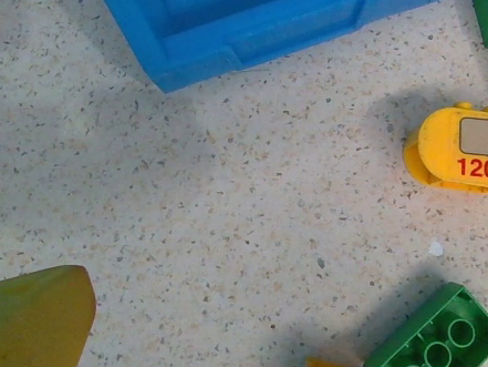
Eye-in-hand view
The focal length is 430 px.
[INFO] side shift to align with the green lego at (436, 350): 66 mm to the right.
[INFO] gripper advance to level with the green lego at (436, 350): 73 mm.
